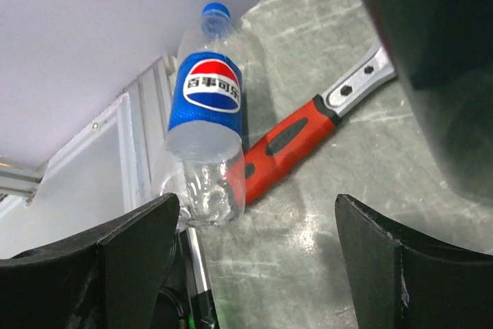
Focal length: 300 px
Can you confirm the blue label near [209, 79] lies to the right of the end effector?
Answer:
no
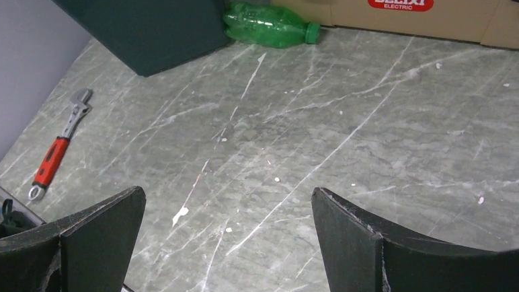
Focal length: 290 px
Can you confirm the green bottle near [270, 26] lies to the right of the end effector?
Answer:
yes
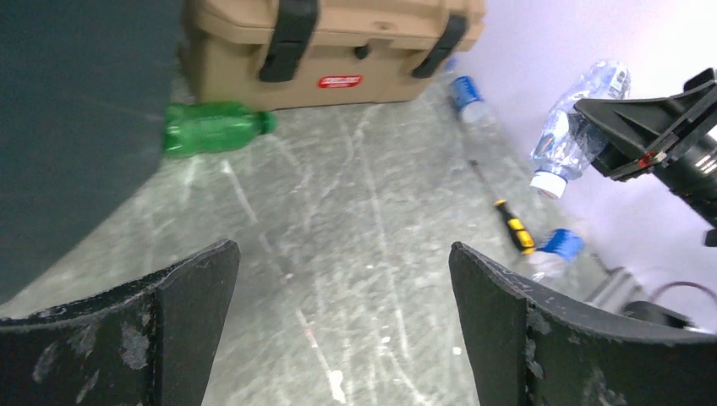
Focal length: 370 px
Can you confirm the bottle near [210, 127] lies to the right of the end effector?
Answer:
no
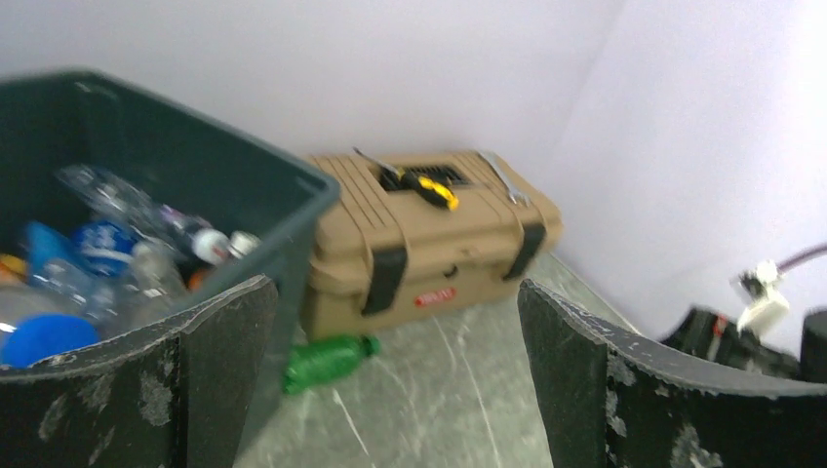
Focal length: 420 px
Can you confirm the blue label near [104, 241] lies to the right of the end effector?
Answer:
no
